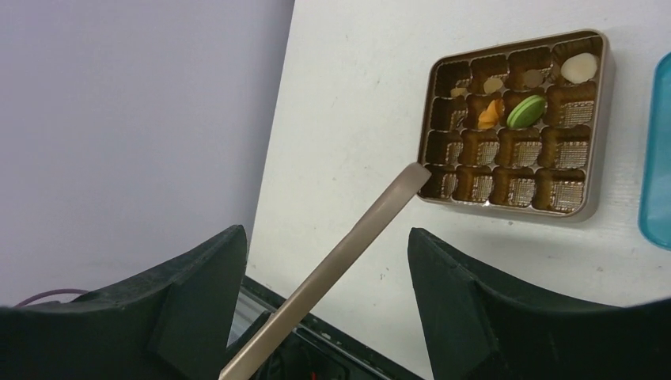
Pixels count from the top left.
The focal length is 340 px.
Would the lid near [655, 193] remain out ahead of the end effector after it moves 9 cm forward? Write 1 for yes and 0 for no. 1
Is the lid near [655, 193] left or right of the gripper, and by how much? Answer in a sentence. The TCP must translate sideways to align with the lid near [655, 193], by 30.3 cm to the right.
